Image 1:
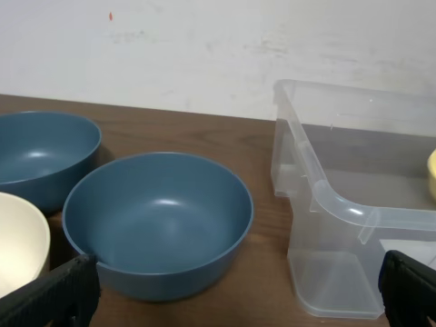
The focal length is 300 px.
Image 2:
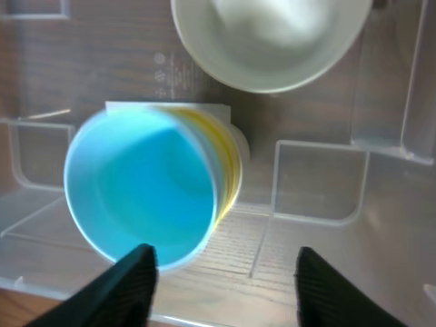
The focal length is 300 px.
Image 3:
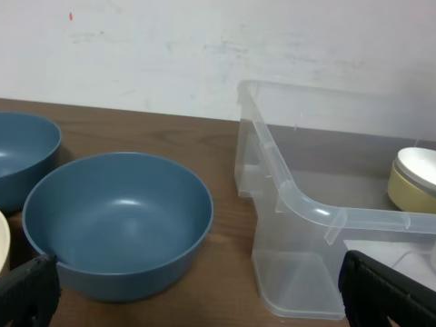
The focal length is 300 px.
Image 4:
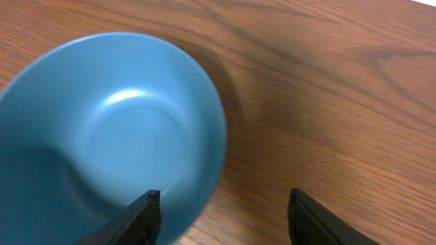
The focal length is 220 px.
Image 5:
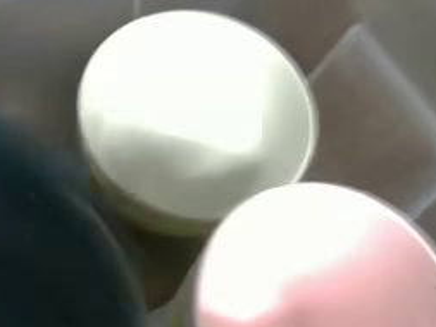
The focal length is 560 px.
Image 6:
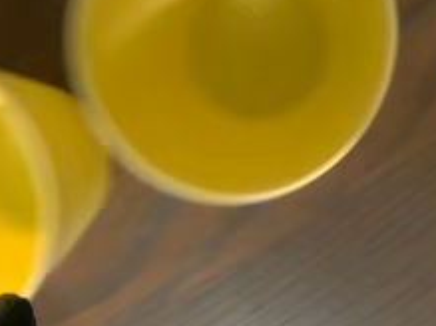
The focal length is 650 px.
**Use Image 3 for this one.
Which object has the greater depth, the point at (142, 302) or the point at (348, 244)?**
The point at (142, 302) lies farther out.

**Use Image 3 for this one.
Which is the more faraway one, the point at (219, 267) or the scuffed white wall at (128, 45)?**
The scuffed white wall at (128, 45) is further.

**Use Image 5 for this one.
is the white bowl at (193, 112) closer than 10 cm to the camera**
no

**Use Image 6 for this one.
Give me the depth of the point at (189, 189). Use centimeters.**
Roughly 15.6 cm.

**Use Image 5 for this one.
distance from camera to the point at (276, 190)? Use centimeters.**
I'd estimate 16.5 cm.

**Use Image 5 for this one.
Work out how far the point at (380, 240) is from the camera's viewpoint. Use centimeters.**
It's about 17.8 cm away.

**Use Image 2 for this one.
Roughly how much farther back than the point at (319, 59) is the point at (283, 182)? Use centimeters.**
By about 7.5 cm.

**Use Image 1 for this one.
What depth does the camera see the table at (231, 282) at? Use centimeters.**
Looks like 28.0 cm.

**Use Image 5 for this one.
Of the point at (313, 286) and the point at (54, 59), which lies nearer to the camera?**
That would be the point at (313, 286).

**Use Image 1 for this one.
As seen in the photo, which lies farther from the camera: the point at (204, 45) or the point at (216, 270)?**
It's the point at (204, 45).

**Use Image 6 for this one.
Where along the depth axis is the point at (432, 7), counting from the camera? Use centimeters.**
Looks like 21.9 cm.

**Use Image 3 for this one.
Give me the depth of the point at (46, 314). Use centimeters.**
I'd estimate 8.4 cm.

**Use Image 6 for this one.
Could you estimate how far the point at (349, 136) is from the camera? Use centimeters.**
Maybe 15.5 cm.

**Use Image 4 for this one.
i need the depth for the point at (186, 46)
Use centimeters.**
I'd estimate 24.9 cm.

